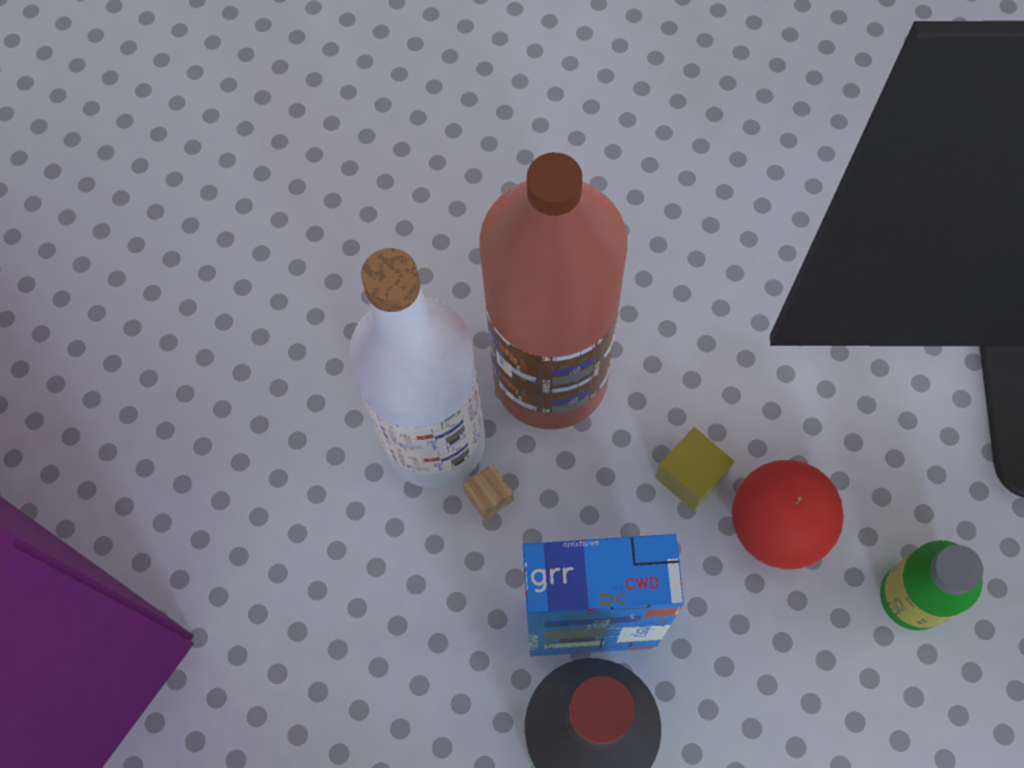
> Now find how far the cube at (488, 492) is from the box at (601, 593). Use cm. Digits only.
20.5
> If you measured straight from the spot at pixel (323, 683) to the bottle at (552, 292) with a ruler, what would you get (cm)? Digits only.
35.1
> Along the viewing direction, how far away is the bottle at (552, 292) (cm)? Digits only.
72.2
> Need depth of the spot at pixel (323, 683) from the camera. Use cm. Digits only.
89.1
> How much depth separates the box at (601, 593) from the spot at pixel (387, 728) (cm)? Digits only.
16.1
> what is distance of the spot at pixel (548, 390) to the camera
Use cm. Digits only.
86.5
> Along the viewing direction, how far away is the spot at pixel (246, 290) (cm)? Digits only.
99.4
